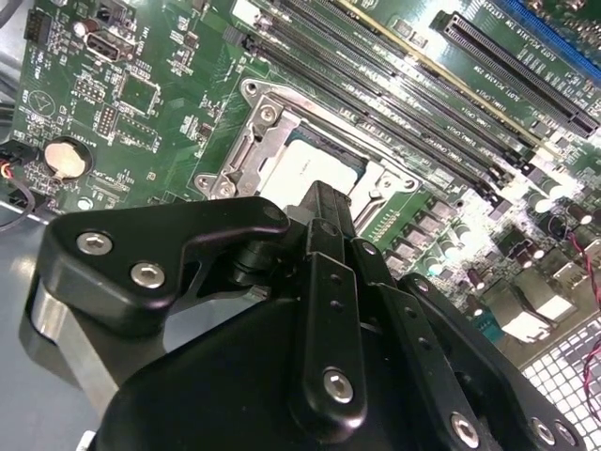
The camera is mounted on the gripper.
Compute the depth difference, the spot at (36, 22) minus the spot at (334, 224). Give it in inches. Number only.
0.9
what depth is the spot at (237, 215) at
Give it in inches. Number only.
4.2
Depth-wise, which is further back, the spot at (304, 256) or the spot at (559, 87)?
spot at (559, 87)
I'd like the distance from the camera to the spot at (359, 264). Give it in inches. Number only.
4.6
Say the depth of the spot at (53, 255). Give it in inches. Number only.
2.7
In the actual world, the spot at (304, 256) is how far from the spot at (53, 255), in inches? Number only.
2.4
